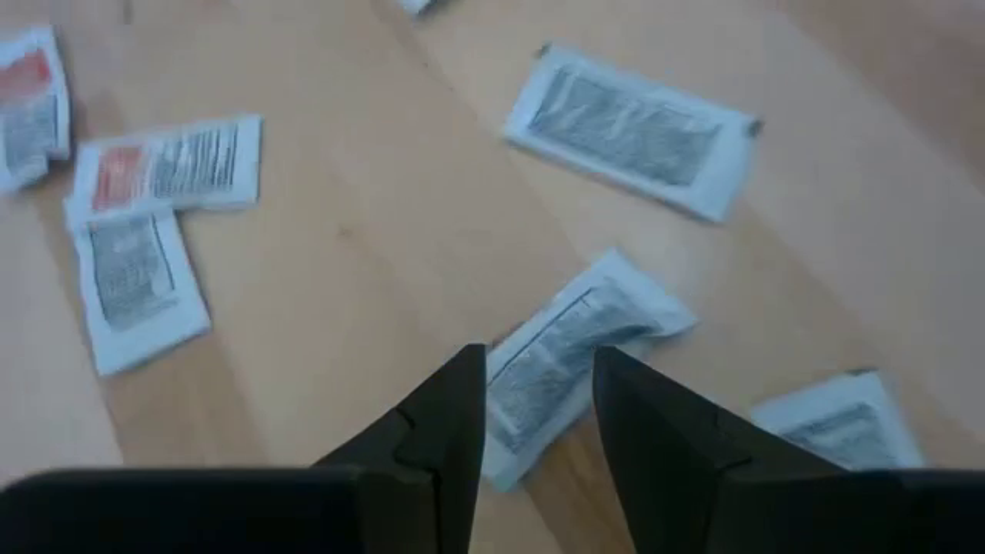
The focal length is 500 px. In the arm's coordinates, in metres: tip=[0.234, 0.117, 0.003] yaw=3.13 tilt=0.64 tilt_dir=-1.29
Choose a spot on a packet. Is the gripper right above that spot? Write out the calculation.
Packet: at (531, 403)
Going straight down, the gripper lands at: (548, 367)
Offset right in the image ~ -0.004 m
Offset up in the image ~ -0.009 m
Image right, in the arm's axes = (cos(yaw), sin(yaw)) = (cos(3.13), sin(3.13)) = (-1.000, 0.012)
Image up, in the arm's axes = (-sin(yaw), cos(yaw)) = (-0.012, -1.000)
Move = offset right * image right + offset up * image up = -0.004 * (-1.000, 0.012) + (-0.009) * (-0.012, -1.000) = (0.004, 0.009) m
Goal = tip + move = (0.234, 0.117) + (0.004, 0.009) = (0.238, 0.126) m
Distance to move = sqrt(0.004**2 + 0.009**2) = 0.010 m
Lined up (within 0.02 m)? 0.010 < 0.02, so yes
